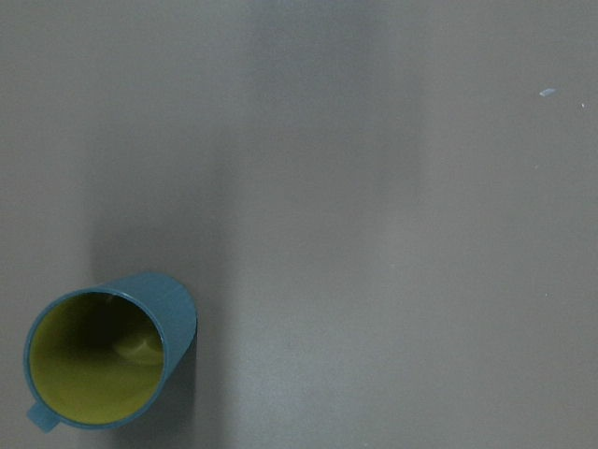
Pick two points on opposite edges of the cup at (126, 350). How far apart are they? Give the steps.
Physical size ≈ 10.4 cm
Edge pixels: (23, 360), (190, 345)
Size in the image = √((190 − 23)² + (360 − 345)²) = 168 px
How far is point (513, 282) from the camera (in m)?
0.35
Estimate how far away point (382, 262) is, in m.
0.35
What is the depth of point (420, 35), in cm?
35.0
